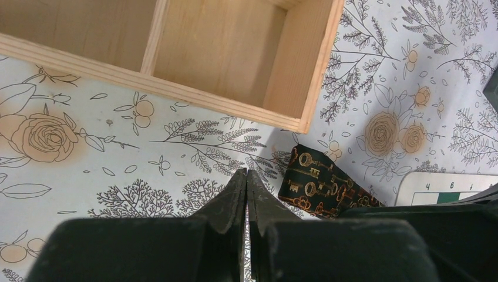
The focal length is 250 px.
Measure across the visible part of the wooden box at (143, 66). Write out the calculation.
Real size ≈ 11.5 cm
Endpoints: (44, 66), (325, 66)
Size in the image = 325 − 44 = 281 px
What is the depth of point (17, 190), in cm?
13.3
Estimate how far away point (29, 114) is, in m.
0.13
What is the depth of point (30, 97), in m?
0.13
